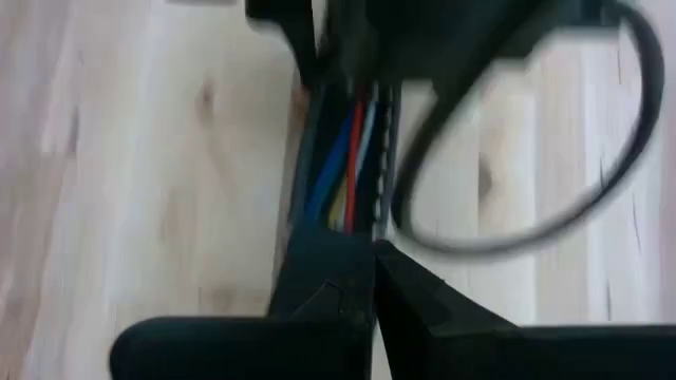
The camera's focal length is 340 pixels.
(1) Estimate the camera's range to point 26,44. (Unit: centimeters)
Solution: 18.7 centimeters
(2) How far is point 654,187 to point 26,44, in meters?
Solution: 0.415 meters
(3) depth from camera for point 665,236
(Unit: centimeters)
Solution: 24.3 centimeters
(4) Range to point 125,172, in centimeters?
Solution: 18.7 centimeters
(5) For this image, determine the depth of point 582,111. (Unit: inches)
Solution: 9.7 inches
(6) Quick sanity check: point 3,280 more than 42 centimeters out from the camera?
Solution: nope
